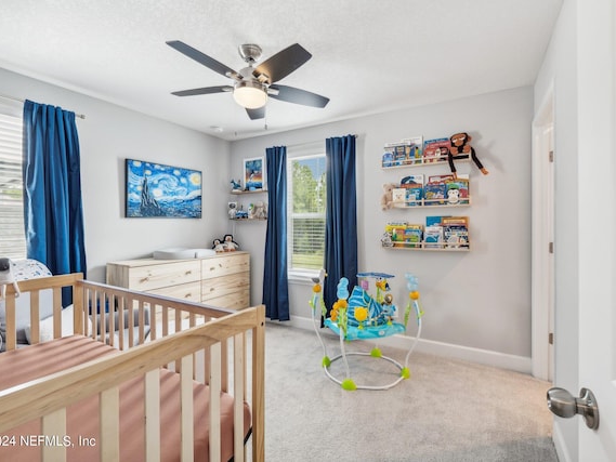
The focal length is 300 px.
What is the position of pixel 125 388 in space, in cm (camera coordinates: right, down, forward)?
(-73, 64, 126)

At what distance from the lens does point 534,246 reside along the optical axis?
2340 mm

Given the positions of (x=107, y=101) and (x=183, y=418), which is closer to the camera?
(x=183, y=418)

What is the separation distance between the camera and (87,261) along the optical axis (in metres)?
2.91

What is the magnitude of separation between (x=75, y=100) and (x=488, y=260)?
394 centimetres

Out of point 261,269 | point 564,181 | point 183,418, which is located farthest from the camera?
point 261,269

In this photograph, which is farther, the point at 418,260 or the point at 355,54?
the point at 418,260

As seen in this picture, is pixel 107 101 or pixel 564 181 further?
pixel 107 101

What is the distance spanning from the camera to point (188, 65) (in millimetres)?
2298

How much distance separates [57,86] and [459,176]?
3.58 m

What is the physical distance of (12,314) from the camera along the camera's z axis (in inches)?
66.9

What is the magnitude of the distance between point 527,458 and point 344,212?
2.35m

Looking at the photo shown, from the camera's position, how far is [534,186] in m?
2.33

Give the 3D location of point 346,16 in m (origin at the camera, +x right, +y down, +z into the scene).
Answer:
(0.23, -1.22, 1.73)

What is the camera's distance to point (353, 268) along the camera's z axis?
323 centimetres

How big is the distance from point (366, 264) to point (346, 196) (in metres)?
0.76

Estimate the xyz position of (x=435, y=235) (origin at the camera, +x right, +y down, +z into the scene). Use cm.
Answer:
(120, 4, 279)

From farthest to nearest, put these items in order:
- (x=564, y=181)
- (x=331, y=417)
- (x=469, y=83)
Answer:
(x=469, y=83)
(x=331, y=417)
(x=564, y=181)

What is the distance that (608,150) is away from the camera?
0.49 m

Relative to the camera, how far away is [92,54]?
2197 millimetres

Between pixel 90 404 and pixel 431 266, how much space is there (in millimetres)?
2640

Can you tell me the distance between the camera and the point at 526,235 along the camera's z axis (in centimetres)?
245

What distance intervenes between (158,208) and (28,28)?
185 centimetres
